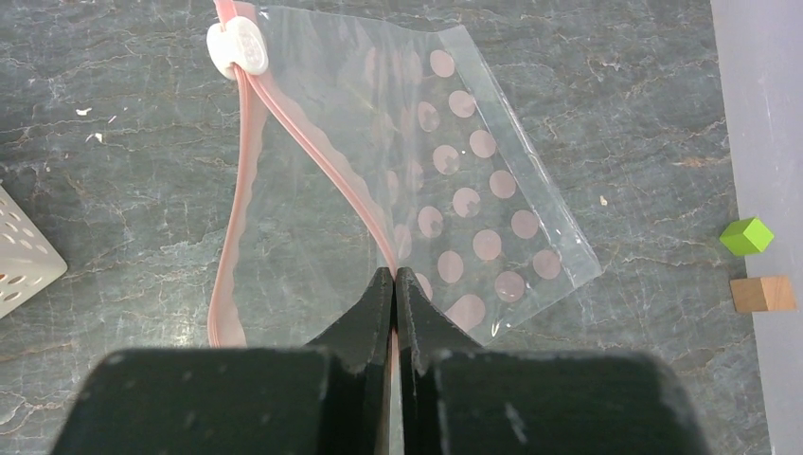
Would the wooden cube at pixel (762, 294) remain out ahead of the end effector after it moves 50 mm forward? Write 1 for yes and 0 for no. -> 1
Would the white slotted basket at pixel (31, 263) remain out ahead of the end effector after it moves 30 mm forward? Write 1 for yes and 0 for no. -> 1
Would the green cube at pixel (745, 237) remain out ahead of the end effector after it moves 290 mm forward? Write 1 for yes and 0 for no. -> 0
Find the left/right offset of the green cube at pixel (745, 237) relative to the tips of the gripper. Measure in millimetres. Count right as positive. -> 317
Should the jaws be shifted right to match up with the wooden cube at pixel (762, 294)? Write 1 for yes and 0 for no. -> 1
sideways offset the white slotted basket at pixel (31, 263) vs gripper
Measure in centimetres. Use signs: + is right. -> -22.7
